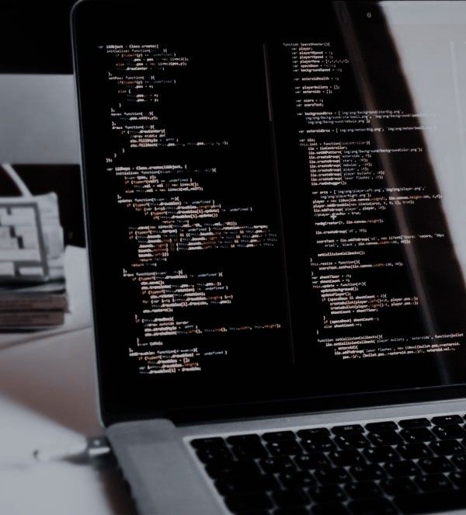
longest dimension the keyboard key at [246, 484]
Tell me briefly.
Along its longest axis, the keyboard key at [246, 484] measures 2.8 cm.

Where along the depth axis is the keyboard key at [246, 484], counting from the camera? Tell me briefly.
The range from the camera to the keyboard key at [246, 484] is 48.6 cm.

